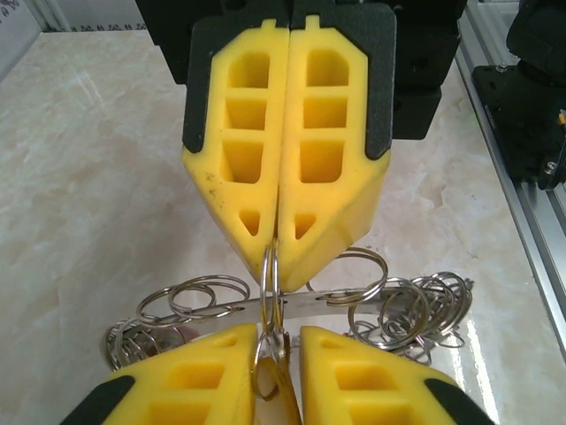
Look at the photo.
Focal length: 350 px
Of the surface at column 260, row 122 and the surface at column 558, row 314, which lies nearer to the camera?
the surface at column 260, row 122
Can you tell me whether the surface at column 133, row 251 or the surface at column 416, row 27 is closer to the camera?
the surface at column 416, row 27
Which sits further from the lens, the surface at column 109, row 292 or the surface at column 486, row 158?
the surface at column 486, row 158
What's the distance to the surface at column 97, row 298 from the camera position?
329 mm
So how far is the surface at column 260, row 122 from the surface at column 109, row 292?
304 mm
